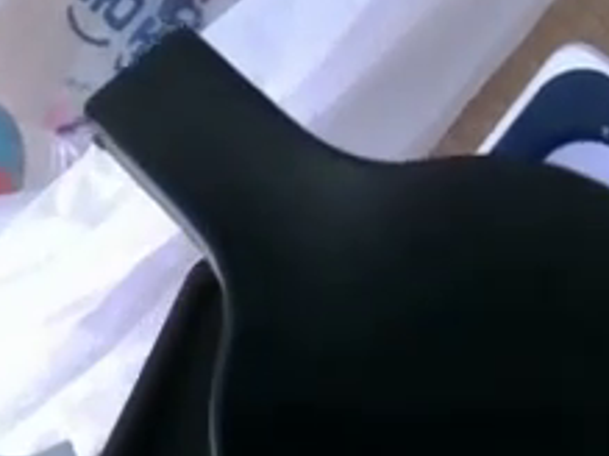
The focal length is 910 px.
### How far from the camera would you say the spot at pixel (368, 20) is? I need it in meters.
roughly 0.223 m

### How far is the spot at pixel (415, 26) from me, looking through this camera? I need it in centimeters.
roughly 23.3 cm

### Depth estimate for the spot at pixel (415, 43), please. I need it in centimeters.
roughly 23.6 cm

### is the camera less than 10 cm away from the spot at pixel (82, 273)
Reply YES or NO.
NO

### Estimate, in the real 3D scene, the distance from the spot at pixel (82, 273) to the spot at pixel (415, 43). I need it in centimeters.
roughly 10.4 cm

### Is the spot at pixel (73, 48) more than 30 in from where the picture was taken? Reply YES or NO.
NO

